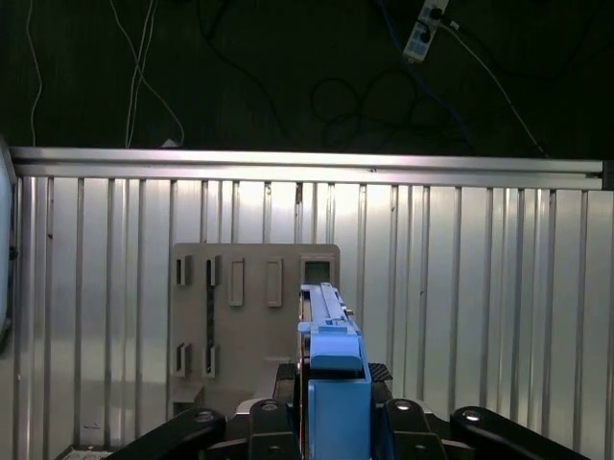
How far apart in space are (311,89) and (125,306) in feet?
3.416

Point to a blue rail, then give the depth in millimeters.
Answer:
(338, 393), 124 millimeters

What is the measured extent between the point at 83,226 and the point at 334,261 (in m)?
0.322

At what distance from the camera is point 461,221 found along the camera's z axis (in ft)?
1.565

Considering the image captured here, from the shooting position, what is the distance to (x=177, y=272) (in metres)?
0.452

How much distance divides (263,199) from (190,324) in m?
0.180

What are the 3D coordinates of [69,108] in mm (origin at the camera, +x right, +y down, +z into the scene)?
(-834, -446, 1336)

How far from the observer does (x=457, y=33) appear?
4.239 ft

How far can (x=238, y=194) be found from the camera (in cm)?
48.5

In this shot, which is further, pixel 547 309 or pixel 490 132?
pixel 490 132

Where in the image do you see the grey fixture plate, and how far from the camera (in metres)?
(241, 288), 0.464 metres

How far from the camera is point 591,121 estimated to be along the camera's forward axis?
1295 millimetres

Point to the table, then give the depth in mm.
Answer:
(460, 317), 478 mm

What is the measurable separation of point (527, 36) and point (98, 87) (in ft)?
4.927

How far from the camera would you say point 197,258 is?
47.1 cm

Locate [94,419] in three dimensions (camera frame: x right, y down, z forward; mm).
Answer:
(-271, 239, 485)

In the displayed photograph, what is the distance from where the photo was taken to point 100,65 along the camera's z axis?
1333mm

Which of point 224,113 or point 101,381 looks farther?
point 224,113

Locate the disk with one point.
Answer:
[326,307]

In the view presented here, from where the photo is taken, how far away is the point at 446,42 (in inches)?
50.91
